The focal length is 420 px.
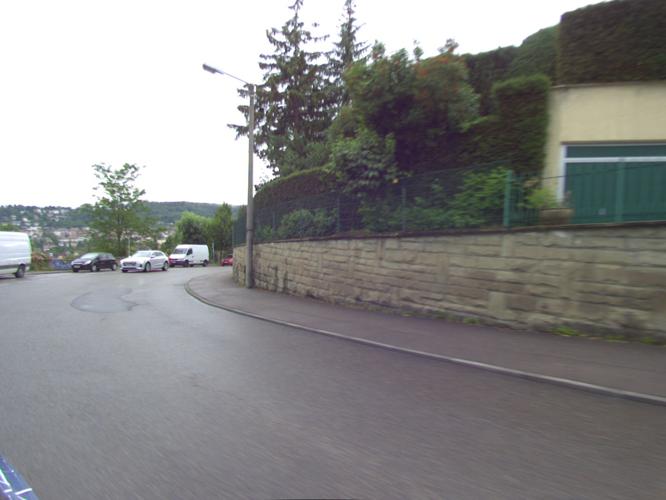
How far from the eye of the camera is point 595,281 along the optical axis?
6.90m

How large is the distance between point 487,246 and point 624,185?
2790mm

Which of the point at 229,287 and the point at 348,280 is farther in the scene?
the point at 229,287

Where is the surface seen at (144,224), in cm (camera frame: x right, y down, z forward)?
(-2067, -269, 4476)

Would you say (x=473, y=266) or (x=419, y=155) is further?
(x=419, y=155)

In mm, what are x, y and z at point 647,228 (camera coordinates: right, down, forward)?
(4731, -321, 6439)

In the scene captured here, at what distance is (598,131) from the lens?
8069mm

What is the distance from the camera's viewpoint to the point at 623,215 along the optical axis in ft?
22.1

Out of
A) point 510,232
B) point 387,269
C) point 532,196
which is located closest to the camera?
point 510,232

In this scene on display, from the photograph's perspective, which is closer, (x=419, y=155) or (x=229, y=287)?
(x=419, y=155)

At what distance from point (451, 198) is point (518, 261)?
2531 mm

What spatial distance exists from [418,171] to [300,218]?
515 cm

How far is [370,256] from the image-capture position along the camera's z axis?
1050 cm

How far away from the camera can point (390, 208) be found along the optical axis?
33.1ft

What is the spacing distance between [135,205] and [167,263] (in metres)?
13.8

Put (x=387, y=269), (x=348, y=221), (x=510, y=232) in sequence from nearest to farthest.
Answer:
(x=510, y=232) → (x=387, y=269) → (x=348, y=221)

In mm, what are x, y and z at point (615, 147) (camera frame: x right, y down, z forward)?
(5371, -1896, 8085)

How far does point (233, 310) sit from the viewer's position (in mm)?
10834

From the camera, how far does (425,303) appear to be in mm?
9211

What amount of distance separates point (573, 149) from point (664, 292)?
3.23 metres

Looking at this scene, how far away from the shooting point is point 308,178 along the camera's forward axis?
13960 millimetres

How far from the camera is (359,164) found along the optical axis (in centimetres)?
1034

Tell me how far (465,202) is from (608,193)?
8.53 ft
